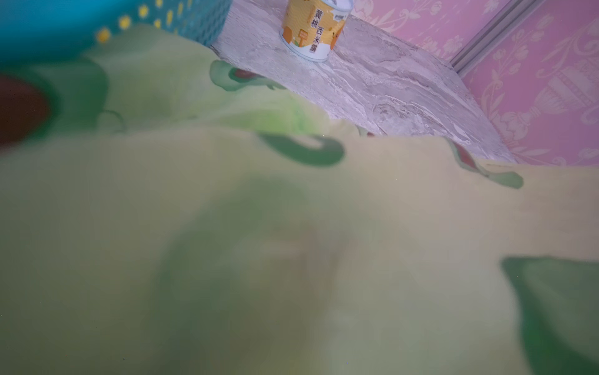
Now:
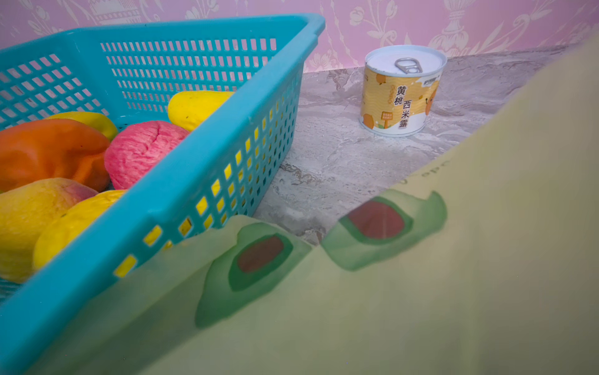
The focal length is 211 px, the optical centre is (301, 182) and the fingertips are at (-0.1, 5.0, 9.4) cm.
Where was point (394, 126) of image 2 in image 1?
[306, 47]
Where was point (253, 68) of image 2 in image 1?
out of view
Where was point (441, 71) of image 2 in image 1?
[348, 12]
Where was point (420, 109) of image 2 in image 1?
[327, 40]
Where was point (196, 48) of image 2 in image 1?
out of view
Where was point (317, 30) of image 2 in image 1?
out of view
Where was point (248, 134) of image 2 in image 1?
out of view
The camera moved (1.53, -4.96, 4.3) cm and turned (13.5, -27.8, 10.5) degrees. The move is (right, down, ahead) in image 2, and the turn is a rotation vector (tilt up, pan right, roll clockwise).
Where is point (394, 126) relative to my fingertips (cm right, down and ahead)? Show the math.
Same point in image 1: (306, 47)
Lens distortion: small, but non-square pixels can throw off triangulation
Depth by eye ≈ 22.0 cm
Right of the camera ≈ 9.7 cm
Down from the camera ≈ -5.5 cm
From the fingertips = (right, down, depth) − fingertips = (9.7, -5.5, 22.0) − (-0.1, 5.0, 9.4) = (9.8, -10.5, 12.6) cm
Between the fingers? no
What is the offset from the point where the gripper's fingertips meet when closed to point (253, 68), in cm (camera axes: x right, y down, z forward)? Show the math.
Same point in image 1: out of view, so can't triangulate
Depth by eye ≈ 21.9 cm
Right of the camera ≈ -5.0 cm
Down from the camera ≈ -11.1 cm
From the fingertips = (right, down, depth) − fingertips = (-5.0, -11.1, 21.9) − (-0.1, 5.0, 9.4) = (-4.9, -16.1, 12.5) cm
Between the fingers? no
